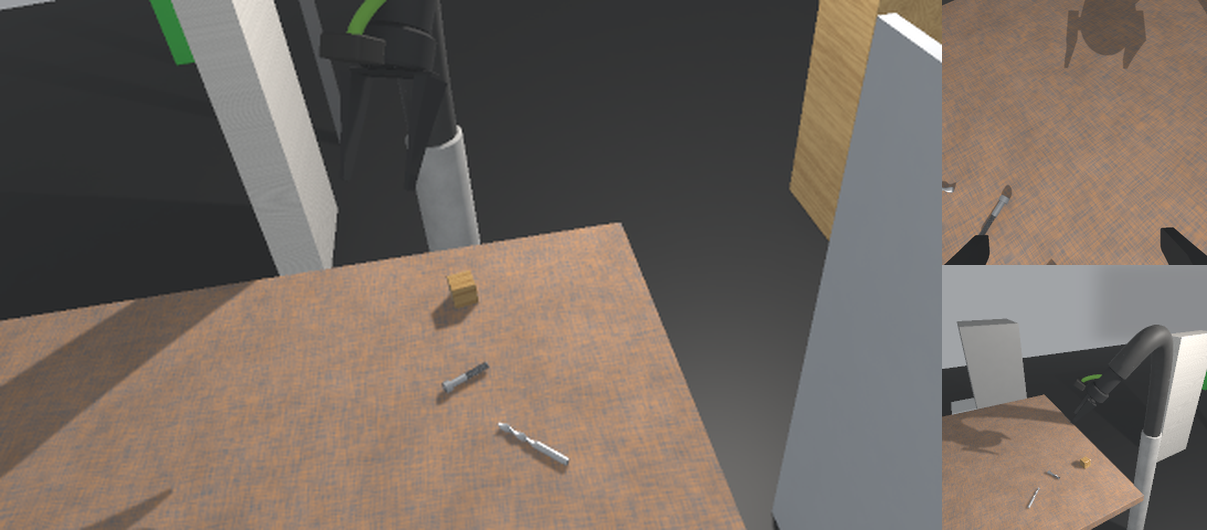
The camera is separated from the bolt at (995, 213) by 0.30 metres.
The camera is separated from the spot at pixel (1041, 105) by 0.40 metres.
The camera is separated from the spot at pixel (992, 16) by 0.54 metres.
